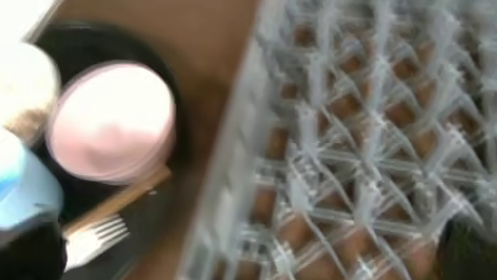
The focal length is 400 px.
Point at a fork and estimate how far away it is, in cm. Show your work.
Location: (100, 236)
Endpoints: (83, 228), (99, 254)
Size in the image = √((99 - 83)² + (254 - 228)²) = 31 px
Real size ≈ 2.8 cm
Depth = focal length · real size / size in the image = 400 · 2.8 / 31 = 36.1 cm
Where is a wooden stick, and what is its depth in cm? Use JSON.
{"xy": [133, 193], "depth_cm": 37.8}
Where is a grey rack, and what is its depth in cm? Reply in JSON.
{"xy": [440, 99], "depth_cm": 35.1}
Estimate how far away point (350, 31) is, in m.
0.448
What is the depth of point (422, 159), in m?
0.363
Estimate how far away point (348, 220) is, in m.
0.334
